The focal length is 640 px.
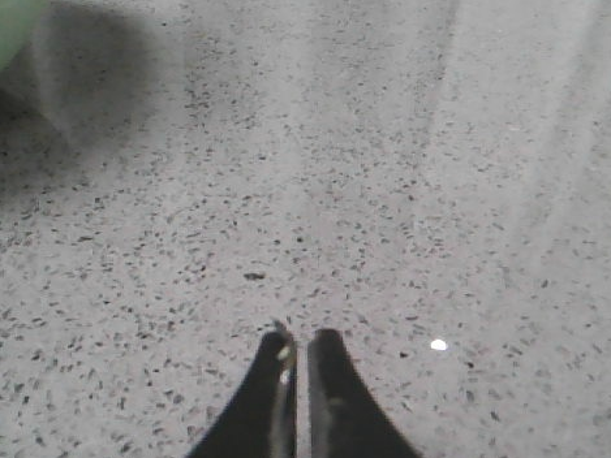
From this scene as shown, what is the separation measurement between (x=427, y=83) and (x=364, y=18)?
0.082 metres

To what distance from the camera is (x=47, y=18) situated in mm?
328

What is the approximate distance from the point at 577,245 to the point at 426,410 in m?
0.092

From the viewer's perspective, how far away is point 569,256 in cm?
21.1

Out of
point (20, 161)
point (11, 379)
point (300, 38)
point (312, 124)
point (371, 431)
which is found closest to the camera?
point (371, 431)

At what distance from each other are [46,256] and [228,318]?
6.0 cm

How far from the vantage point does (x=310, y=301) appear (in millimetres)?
186

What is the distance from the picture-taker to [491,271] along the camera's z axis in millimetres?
202

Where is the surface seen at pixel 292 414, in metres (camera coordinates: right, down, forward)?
(-0.002, 0.026, 0.090)

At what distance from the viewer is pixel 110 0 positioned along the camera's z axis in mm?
354

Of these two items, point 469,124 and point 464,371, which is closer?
point 464,371

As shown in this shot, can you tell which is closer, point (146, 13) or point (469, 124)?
point (469, 124)

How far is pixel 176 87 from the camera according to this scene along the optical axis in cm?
28.0

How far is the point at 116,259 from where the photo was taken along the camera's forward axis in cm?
19.3

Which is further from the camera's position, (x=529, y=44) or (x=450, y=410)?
(x=529, y=44)

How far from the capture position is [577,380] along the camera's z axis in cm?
17.2

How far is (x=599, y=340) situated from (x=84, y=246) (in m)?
0.154

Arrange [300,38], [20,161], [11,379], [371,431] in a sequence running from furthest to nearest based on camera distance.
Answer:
[300,38]
[20,161]
[11,379]
[371,431]

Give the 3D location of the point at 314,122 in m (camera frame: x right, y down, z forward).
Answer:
(0.004, -0.045, 0.266)

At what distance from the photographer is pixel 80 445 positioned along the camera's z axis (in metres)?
0.146

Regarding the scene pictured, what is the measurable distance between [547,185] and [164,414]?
165 millimetres

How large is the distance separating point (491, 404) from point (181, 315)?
0.085m

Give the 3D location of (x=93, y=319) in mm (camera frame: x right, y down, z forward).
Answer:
(-58, 24, 174)
